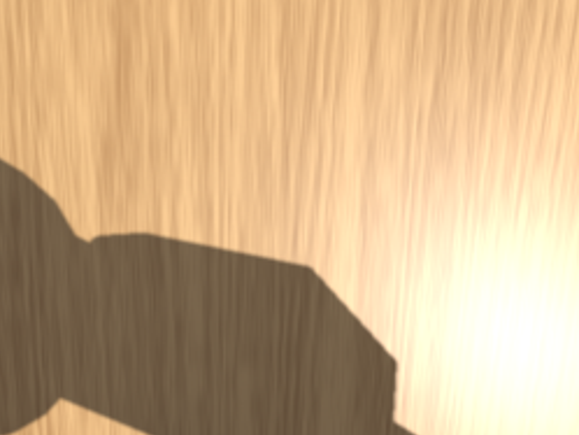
(1) How far would I have to move to get from the spot at pixel (147, 24) to the spot at pixel (26, 361) in a straight line in centimetres? Answer in a sentence.
Solution: I get 6.6 cm.
(2) The spot at pixel (26, 361) is how far from the camera in centimetres? Tell me briefly.
Solution: About 14.3 cm from the camera.
(3) Work out how far the spot at pixel (61, 336) is from the camera's viewpoint. (in centimetres) Tell me briefly.
Solution: Roughly 14.3 cm from the viewpoint.
(4) 30 cm — is the spot at pixel (173, 259) closer than that to the camera?
Solution: yes
(5) Camera distance of the spot at pixel (482, 191) in centimetres? Tell me briefly.
Solution: Roughly 14.9 cm from the viewpoint.
